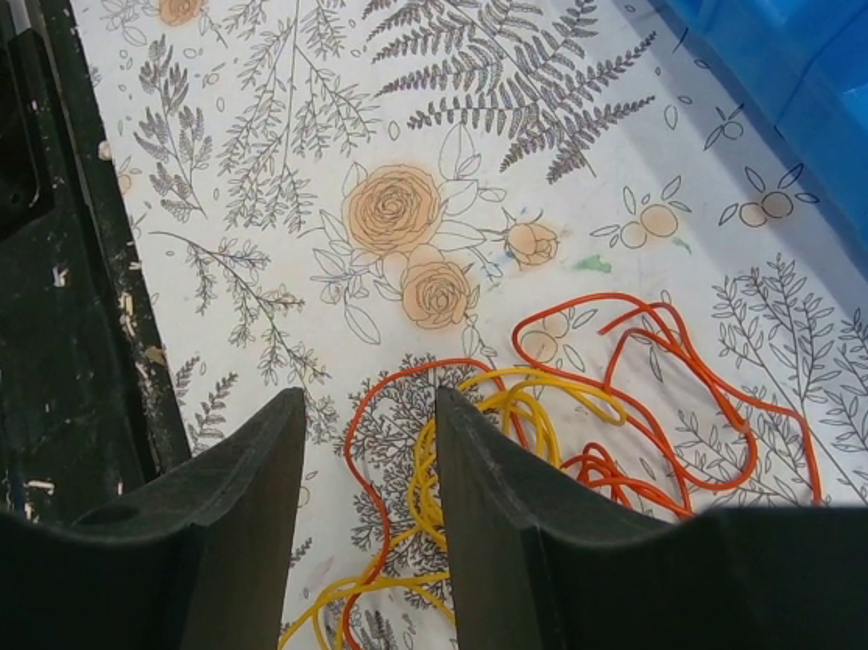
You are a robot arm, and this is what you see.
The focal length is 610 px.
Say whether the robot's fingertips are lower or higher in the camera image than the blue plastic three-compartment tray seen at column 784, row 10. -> lower
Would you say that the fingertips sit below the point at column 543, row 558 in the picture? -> no
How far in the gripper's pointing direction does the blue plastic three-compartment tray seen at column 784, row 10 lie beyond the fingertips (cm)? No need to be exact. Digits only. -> 9
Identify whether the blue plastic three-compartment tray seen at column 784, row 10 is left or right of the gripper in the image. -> right
